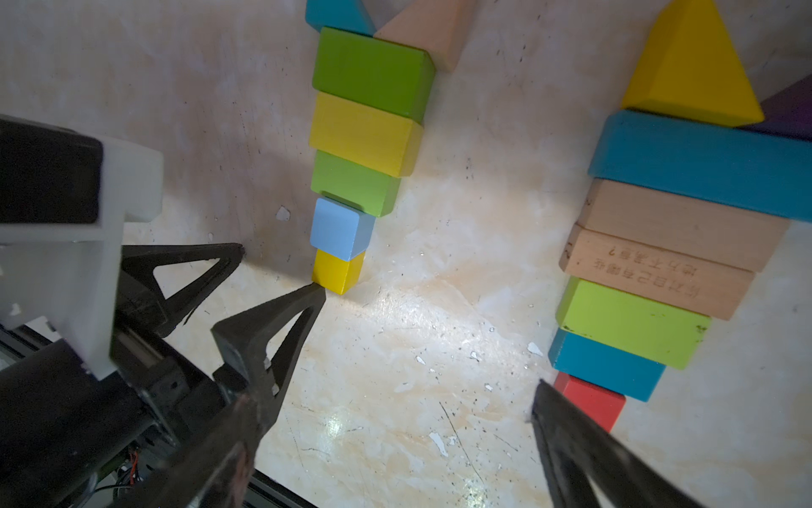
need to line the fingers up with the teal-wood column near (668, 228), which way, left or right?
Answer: Right
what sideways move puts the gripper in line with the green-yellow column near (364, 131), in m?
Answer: Left: 0.020 meters
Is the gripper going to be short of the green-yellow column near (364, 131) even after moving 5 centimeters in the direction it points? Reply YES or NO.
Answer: YES
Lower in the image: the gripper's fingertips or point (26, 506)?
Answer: Point (26, 506)
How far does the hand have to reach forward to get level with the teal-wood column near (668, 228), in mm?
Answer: 66 millimeters
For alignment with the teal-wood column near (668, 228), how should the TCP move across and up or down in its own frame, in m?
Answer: Right: 0.132 meters / up: 0.032 meters
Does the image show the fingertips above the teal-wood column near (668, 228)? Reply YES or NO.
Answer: NO
